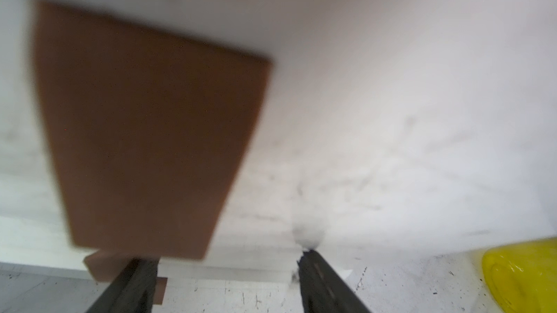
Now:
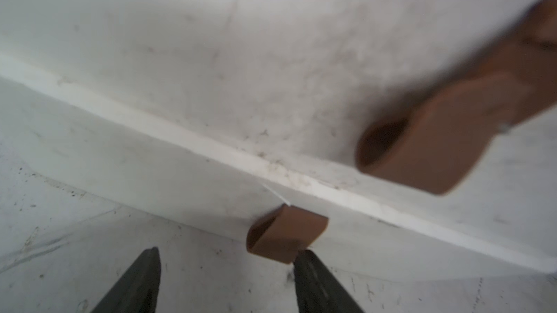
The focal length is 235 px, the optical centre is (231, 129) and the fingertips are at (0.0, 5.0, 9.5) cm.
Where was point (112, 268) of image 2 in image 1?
out of view
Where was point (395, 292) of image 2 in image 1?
[281, 297]
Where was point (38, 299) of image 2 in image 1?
out of view
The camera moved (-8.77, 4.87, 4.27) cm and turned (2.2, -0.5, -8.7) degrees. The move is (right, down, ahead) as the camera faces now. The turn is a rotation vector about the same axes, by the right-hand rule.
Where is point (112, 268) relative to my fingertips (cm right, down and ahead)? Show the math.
Same point in image 1: out of view, so can't triangulate
Depth ≈ 11.3 cm
Right of the camera ≈ -5.7 cm
Down from the camera ≈ 6.3 cm
From the fingertips = (right, down, depth) − fingertips = (-5.7, 6.3, 11.3) − (0.0, 5.0, 9.5) = (-5.7, 1.3, 1.8) cm
Would closing now pinch that exact spot? no
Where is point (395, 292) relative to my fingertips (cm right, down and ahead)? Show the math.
Same point in image 1: (281, 297)
Lens distortion: small
With the camera's turn undone = (281, 297) rotated by (-2.2, 0.5, 8.7) degrees = (257, 317)
Parallax in x = 257 − 395 = -138 px
Pixels from centre = 257 − 231 = 26 px
Depth = (focal length × move right − pixels from centre × move ahead) / parallax = (235 × (-8.77) − 26 × 4.27) / (-138) = (-2060.95 − 111.02) / (-138) = -2171.97 / (-138) = 15.7 cm
Right of the camera ≈ 11.0 cm
Down from the camera ≈ 10.3 cm
From the fingertips = (right, down, depth) − fingertips = (11.0, 10.3, 15.7) − (0.0, 5.0, 9.5) = (11.0, 5.3, 6.2) cm
Would closing now pinch that exact spot? no
